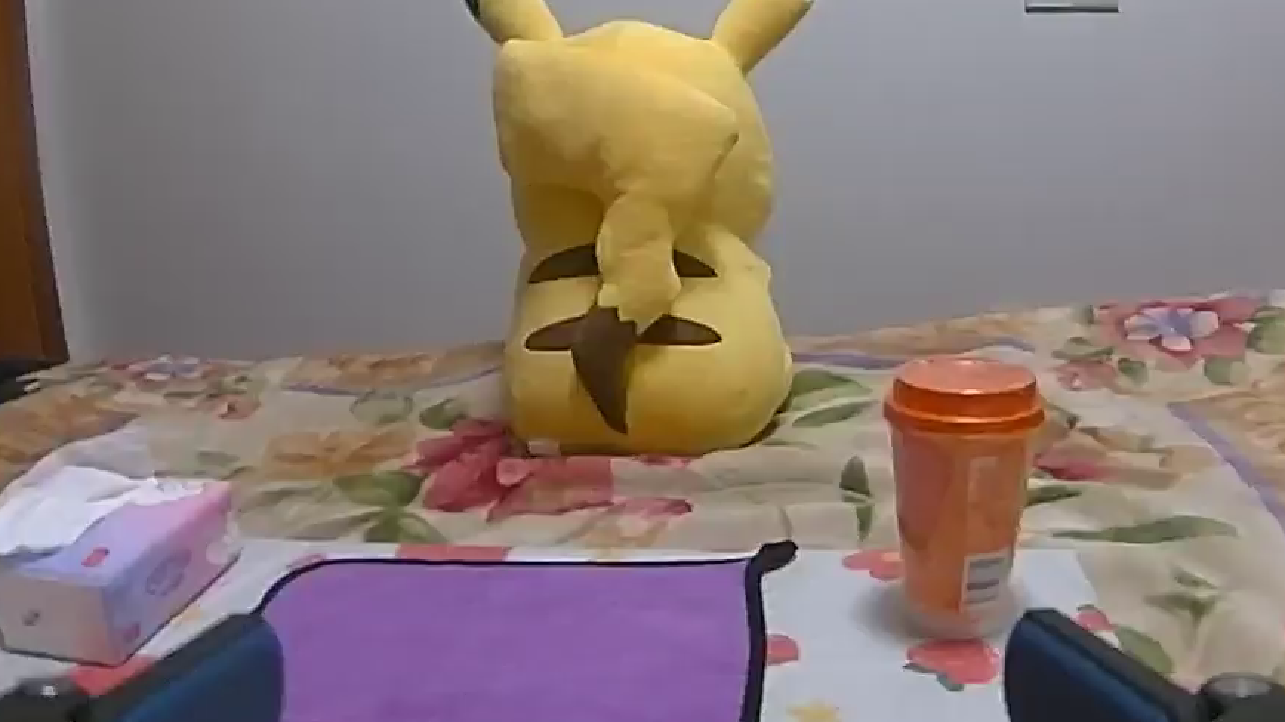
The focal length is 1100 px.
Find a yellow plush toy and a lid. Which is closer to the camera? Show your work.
Yellow plush toy: pixel (631, 138), depth ≈ 82.4 cm
Lid: pixel (943, 391), depth ≈ 51.8 cm
Depths: 51.8 < 82.4
Closer: lid
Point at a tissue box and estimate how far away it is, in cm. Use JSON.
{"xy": [96, 598], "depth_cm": 53.2}
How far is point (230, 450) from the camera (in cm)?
97.0
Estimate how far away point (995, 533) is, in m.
0.529
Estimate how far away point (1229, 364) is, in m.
0.980
